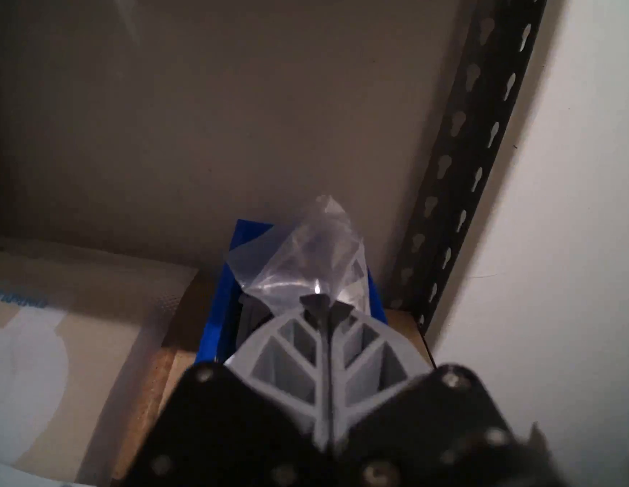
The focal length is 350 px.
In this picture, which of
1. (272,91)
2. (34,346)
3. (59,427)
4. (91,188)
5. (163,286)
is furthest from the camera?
(91,188)

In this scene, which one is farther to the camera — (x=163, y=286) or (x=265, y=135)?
(x=265, y=135)

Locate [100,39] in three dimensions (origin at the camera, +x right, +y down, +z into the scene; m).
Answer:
(-0.174, -0.161, 0.250)

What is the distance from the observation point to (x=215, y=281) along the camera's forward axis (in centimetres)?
35.2

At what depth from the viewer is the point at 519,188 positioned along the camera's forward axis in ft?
1.051

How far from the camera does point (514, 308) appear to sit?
1.283 feet

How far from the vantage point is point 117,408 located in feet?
0.531

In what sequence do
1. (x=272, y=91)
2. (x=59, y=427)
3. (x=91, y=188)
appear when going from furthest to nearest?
1. (x=91, y=188)
2. (x=272, y=91)
3. (x=59, y=427)

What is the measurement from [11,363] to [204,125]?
0.215m

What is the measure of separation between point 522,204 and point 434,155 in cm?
11.6

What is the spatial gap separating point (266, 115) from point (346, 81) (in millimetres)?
71

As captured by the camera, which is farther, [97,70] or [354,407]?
[97,70]

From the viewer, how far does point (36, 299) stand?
208mm

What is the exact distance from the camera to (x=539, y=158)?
306 millimetres

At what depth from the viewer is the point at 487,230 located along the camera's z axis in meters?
0.341

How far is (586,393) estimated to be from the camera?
482mm

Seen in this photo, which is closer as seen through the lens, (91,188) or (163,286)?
(163,286)

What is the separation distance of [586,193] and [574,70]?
0.420 feet

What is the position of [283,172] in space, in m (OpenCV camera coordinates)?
(-0.028, -0.062, 0.308)

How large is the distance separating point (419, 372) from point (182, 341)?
0.225 metres

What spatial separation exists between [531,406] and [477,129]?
445 mm

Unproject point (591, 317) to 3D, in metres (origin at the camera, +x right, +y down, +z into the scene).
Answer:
(0.355, 0.101, 0.406)

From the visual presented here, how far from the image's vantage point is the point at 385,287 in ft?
1.161
